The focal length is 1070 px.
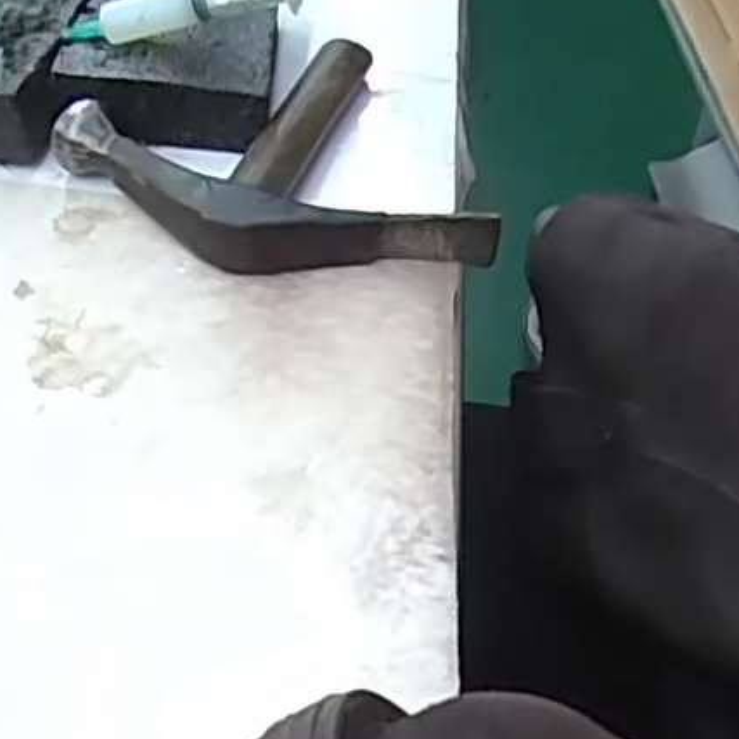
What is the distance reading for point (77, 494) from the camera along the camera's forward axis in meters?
0.33

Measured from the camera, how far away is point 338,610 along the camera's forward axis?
30.5 cm

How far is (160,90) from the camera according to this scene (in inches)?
16.18

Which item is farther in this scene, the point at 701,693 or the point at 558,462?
the point at 558,462

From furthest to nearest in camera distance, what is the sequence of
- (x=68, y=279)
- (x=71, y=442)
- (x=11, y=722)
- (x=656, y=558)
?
(x=656, y=558) > (x=68, y=279) > (x=71, y=442) > (x=11, y=722)

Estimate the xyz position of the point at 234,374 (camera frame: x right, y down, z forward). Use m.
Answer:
(-0.045, 0.002, 0.358)

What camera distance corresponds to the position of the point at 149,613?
0.992ft

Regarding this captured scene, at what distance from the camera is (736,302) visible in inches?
13.71

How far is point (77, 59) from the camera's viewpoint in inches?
16.28

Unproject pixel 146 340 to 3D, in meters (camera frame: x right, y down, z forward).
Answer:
(-0.077, -0.010, 0.365)

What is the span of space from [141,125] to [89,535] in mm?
182

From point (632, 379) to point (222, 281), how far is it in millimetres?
159

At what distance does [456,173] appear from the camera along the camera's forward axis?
43.2 cm

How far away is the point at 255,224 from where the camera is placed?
371 mm

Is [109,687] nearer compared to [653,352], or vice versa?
[109,687]

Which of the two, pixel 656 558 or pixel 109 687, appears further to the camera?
pixel 656 558

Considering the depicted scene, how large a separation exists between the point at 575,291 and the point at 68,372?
19.5 centimetres

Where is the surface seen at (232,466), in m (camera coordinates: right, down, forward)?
(-0.043, 0.030, 0.334)

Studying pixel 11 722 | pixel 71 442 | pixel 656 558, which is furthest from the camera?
pixel 656 558

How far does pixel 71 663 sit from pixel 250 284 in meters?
0.15

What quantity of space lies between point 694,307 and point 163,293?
0.18 meters

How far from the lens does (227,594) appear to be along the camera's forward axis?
30.7 cm

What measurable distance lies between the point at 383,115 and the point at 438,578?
0.21 m
